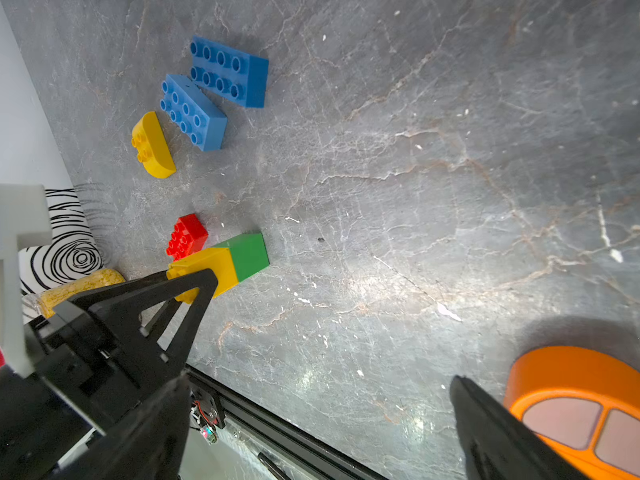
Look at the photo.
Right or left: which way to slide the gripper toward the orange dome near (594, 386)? right
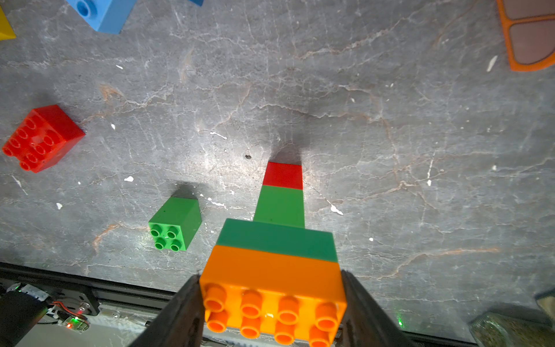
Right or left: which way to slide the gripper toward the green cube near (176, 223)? left
